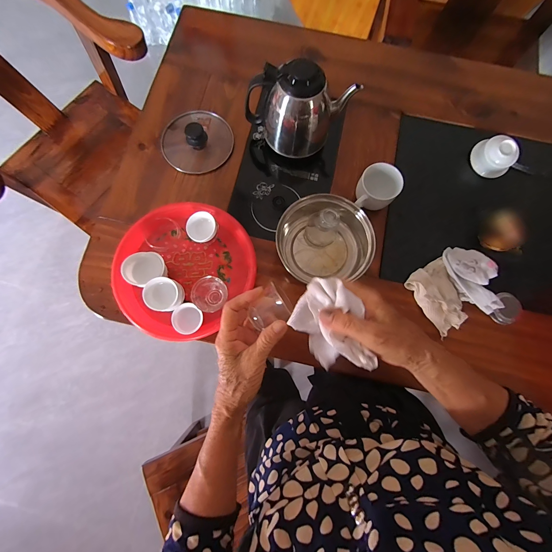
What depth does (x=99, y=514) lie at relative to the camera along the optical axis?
39.50 inches

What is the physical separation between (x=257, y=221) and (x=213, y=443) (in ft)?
1.28

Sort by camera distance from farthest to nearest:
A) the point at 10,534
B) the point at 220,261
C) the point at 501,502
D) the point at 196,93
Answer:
the point at 10,534 > the point at 196,93 > the point at 220,261 > the point at 501,502

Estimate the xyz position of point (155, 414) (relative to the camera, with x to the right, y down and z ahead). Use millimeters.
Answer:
(-510, 587, 1119)

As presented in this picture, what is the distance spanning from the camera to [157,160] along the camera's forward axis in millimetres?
560

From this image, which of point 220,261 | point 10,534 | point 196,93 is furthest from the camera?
point 10,534

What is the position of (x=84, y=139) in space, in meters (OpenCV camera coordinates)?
(-0.694, -0.497, 0.960)

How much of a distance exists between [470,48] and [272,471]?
5.323 ft

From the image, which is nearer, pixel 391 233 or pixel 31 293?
pixel 391 233

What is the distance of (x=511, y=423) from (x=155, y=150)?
0.71 m

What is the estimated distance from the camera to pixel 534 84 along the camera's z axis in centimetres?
58.8

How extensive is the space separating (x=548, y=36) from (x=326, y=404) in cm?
151.7

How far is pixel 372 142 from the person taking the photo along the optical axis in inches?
22.53

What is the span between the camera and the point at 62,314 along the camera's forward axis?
1327 mm

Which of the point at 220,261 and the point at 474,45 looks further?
the point at 474,45

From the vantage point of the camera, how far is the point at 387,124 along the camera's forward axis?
1.902 ft

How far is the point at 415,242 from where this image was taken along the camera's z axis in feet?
1.74

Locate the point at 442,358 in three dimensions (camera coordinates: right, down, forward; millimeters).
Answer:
(163, 81, 259)

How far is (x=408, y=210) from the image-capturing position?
1.803ft

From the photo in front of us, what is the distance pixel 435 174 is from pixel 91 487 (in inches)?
61.08

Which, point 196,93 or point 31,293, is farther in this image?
point 31,293

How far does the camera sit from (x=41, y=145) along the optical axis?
94.3 cm

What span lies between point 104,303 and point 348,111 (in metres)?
0.66
